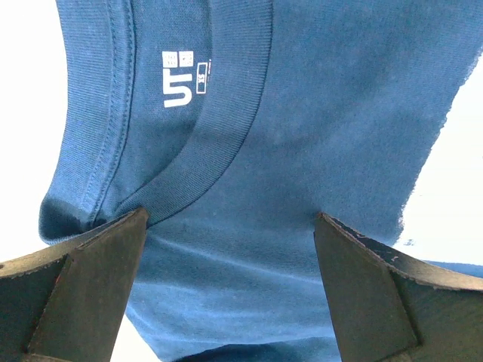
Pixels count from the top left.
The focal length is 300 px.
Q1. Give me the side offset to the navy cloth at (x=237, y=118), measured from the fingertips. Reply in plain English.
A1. Around 0.4 cm to the right.

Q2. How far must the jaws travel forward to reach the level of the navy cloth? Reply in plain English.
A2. Close to 1.6 cm.

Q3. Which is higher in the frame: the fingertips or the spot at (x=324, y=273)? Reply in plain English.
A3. In the frame, the fingertips appear higher than the spot at (x=324, y=273).

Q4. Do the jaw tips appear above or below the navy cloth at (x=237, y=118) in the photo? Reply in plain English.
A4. The jaw tips appear below the navy cloth at (x=237, y=118) in the photo.

